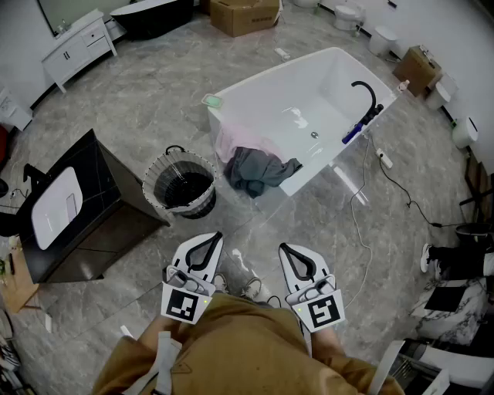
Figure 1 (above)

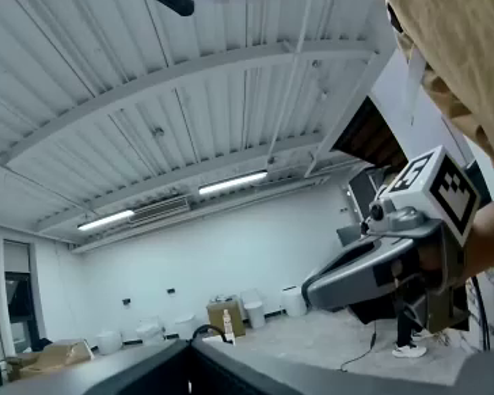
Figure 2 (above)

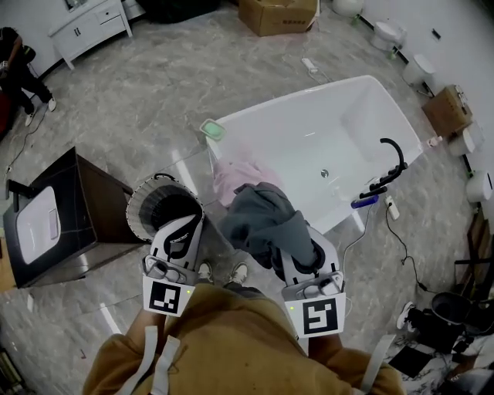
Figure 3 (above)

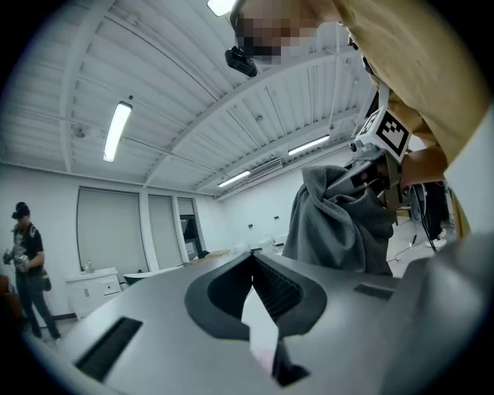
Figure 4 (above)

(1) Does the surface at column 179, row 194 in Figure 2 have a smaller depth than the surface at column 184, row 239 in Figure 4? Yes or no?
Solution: No
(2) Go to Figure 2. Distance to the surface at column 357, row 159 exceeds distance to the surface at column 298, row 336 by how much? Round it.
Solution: Approximately 2.1 m
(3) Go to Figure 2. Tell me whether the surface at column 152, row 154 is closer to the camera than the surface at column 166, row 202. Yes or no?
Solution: Yes
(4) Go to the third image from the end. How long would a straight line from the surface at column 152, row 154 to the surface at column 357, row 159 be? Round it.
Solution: Approximately 4.3 m
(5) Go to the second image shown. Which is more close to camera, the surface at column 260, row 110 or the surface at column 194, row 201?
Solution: The surface at column 260, row 110
